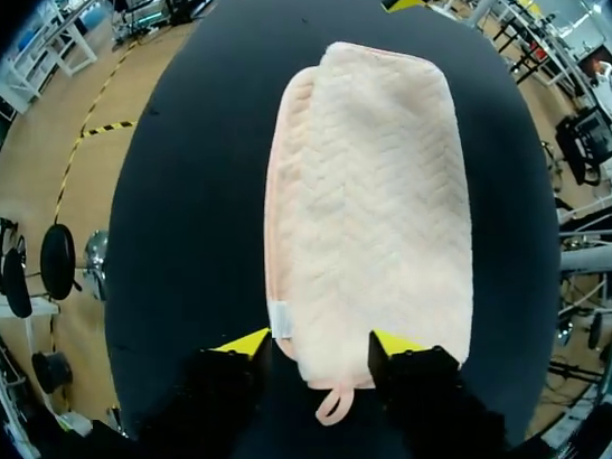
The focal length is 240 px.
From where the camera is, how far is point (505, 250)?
226 millimetres

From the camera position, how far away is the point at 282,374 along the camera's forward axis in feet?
0.619

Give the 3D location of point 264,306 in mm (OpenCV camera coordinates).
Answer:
(-37, 67, 200)

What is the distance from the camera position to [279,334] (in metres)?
0.176

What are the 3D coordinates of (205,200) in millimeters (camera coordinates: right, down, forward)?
(-97, -28, 214)

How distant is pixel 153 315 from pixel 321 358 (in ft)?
0.551

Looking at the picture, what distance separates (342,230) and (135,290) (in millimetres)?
215

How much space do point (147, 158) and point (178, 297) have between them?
0.159 metres

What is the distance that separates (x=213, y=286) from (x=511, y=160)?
0.438 meters

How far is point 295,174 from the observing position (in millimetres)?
215

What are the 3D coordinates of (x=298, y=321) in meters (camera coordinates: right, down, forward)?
(-0.006, 0.070, 0.172)

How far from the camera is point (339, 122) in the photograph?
208 mm

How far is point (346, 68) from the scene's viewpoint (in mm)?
215

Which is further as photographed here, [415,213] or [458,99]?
[458,99]

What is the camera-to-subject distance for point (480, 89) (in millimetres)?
278

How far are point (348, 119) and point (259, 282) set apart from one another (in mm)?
174

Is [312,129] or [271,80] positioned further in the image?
[271,80]

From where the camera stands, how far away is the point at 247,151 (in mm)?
225

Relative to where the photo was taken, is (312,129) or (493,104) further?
(493,104)

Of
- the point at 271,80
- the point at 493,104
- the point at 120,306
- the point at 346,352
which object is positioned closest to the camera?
the point at 346,352

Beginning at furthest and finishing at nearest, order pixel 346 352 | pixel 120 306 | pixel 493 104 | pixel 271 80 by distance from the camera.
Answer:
pixel 493 104
pixel 271 80
pixel 120 306
pixel 346 352

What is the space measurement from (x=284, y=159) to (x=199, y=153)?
0.092m

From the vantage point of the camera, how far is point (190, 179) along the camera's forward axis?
0.710 ft
